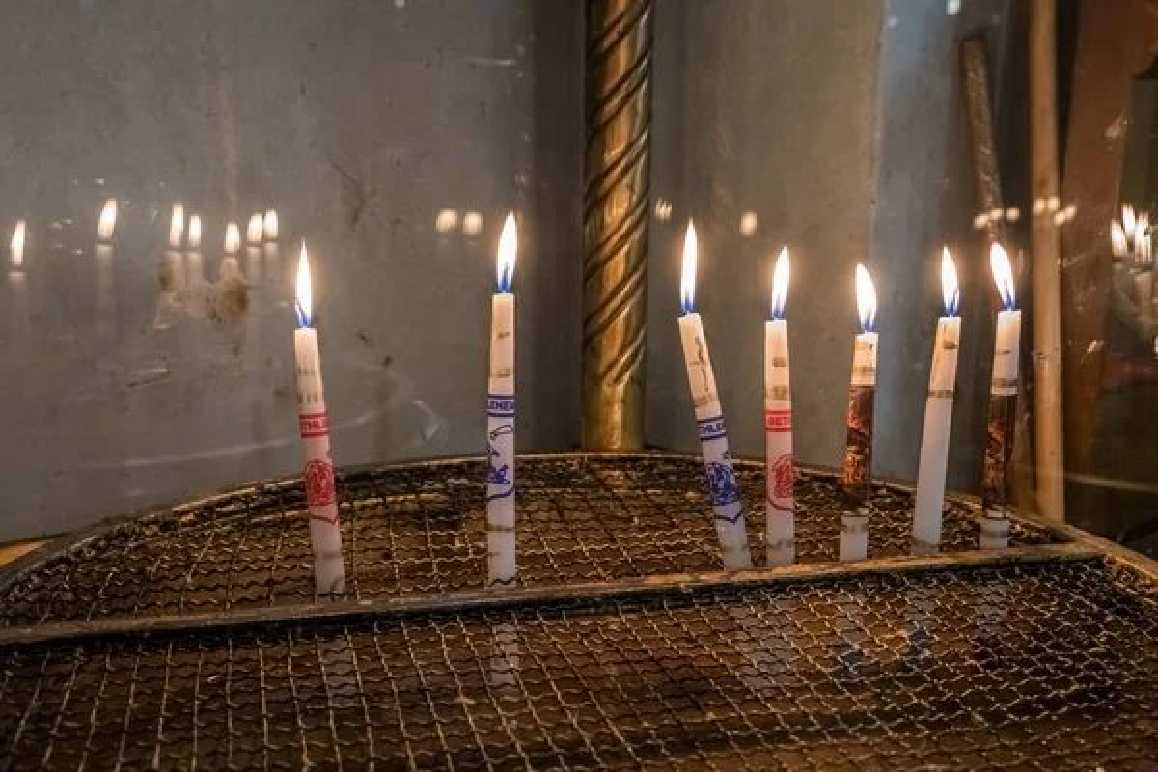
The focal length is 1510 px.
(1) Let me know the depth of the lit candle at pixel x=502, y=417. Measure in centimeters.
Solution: 68.4 cm
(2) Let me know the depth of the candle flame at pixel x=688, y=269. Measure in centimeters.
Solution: 71.7 cm
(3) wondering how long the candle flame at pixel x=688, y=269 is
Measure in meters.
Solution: 0.043 m
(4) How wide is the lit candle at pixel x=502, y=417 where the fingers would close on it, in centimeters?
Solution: 1.2 cm
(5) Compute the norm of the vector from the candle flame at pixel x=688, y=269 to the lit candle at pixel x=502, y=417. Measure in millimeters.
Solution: 116 mm
